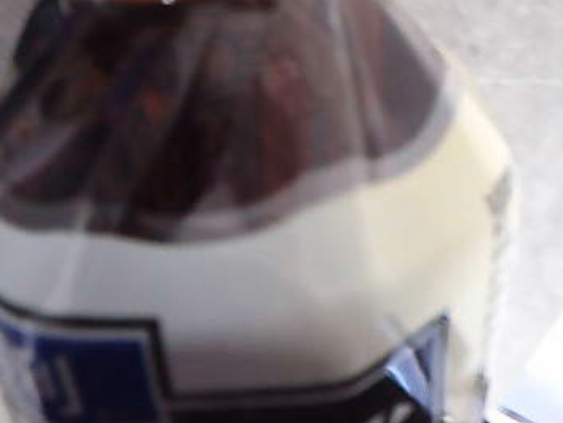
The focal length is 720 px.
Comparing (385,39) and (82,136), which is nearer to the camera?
(82,136)

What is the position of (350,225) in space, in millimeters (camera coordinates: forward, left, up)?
(107, -10, -2)

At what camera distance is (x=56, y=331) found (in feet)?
0.17

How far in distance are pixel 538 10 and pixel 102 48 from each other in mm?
414

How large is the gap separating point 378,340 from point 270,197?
0.089 feet

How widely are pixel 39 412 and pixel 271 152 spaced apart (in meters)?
0.05

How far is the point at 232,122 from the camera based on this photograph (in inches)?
3.60

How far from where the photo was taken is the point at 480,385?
0.20m

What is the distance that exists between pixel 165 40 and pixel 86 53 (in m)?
0.01

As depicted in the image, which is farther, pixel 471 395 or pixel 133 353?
pixel 471 395

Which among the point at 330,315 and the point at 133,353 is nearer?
the point at 133,353

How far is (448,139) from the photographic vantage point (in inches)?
9.26

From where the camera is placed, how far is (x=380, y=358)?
0.09 meters

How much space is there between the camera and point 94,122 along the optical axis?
8.3 centimetres

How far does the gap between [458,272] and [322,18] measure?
0.219ft

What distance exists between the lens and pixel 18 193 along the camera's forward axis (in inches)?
2.83

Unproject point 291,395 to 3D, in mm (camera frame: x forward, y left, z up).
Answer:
(56, -1, -14)

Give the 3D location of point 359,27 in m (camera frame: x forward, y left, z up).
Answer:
(0.206, -0.022, 0.052)

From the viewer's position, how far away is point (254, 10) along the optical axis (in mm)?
127

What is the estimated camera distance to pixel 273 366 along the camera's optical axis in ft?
0.18

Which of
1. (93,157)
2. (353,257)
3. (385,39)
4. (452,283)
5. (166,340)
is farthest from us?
(385,39)

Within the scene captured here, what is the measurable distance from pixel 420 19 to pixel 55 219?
32.9 cm

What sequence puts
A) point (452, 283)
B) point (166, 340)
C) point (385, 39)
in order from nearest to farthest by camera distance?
point (166, 340)
point (452, 283)
point (385, 39)
